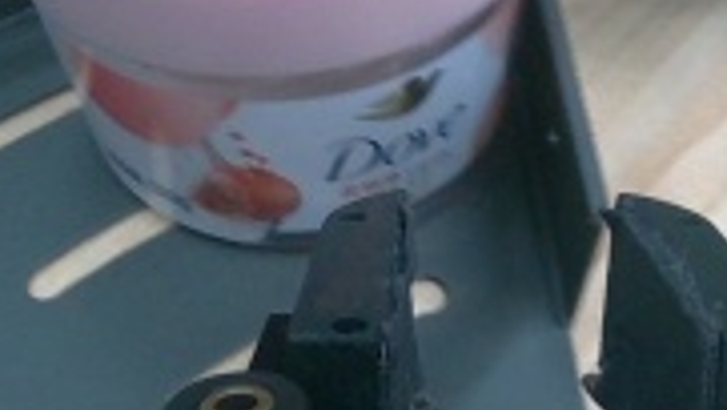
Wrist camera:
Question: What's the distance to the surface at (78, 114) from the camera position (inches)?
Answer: Estimated at 7.9 in.

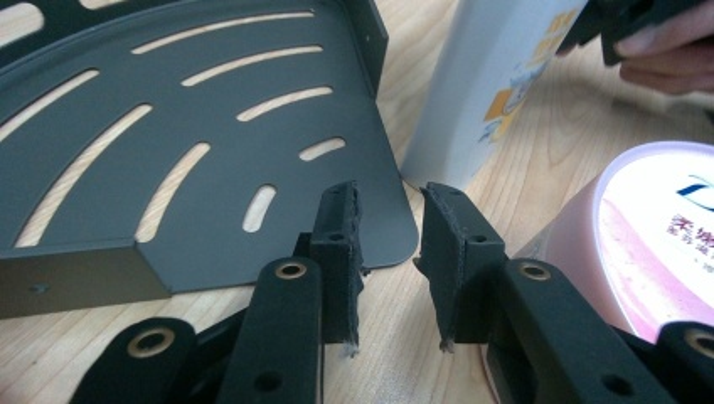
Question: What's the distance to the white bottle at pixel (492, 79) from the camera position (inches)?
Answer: Estimated at 4.9 in.

